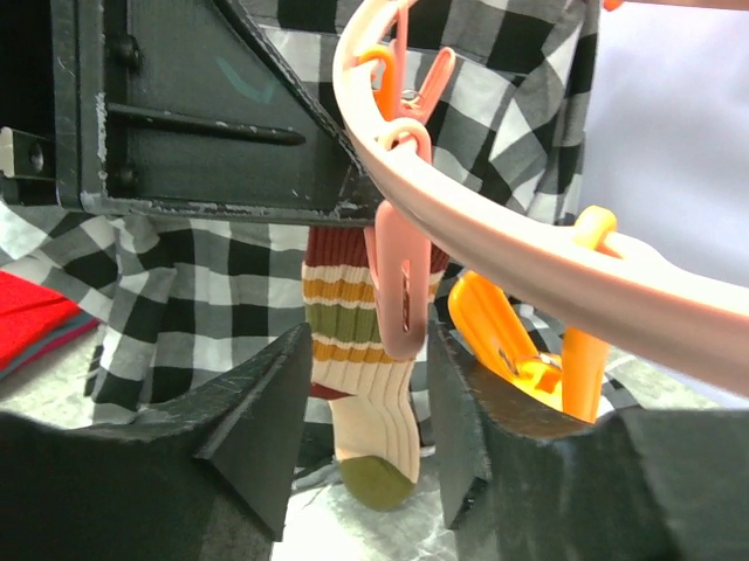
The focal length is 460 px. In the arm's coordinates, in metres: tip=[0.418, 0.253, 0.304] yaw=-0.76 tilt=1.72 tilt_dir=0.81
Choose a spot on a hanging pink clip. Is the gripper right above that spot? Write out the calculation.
Hanging pink clip: pixel (404, 293)
Where the gripper would land: (366, 335)
Gap right in the image ≈ 0.013 m
Gap up in the image ≈ -0.003 m
Image right, in the arm's axes = (cos(yaw), sin(yaw)) = (cos(-0.76), sin(-0.76)) = (0.725, -0.689)
Image up, in the arm's axes = (-sin(yaw), cos(yaw)) = (0.689, 0.725)
Move = gap right · image right + gap up · image up = 0.013 · (0.725, -0.689) + (-0.003) · (0.689, 0.725) = (0.007, -0.011) m
Target = tip + move = (0.418, 0.253) + (0.007, -0.011) = (0.425, 0.242) m
Distance to move = √(0.007² + (-0.011)²) = 0.013 m
Lined up (within 0.02 m)? 0.013 < 0.02, so yes
